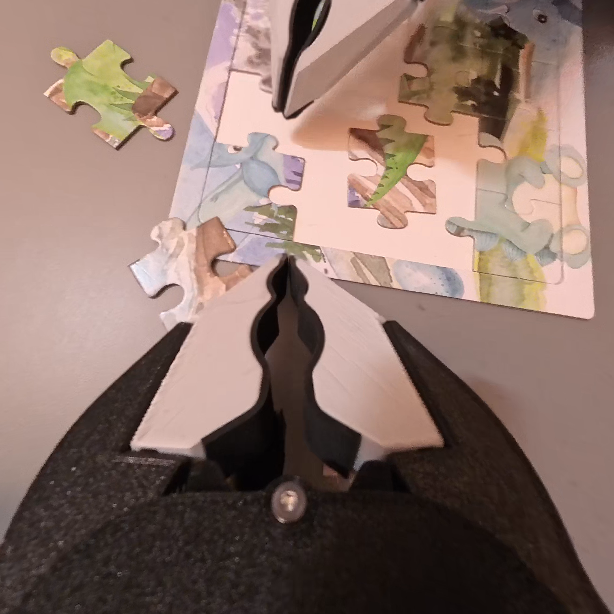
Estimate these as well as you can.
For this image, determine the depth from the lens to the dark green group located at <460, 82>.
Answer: ~18.3 centimetres
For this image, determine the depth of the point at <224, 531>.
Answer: ~4.9 centimetres
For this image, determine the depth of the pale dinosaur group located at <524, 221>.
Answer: ~17.4 centimetres
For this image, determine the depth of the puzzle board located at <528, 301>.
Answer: ~16.7 centimetres
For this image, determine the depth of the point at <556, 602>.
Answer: ~4.5 centimetres
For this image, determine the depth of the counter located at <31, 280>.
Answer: ~14.0 centimetres
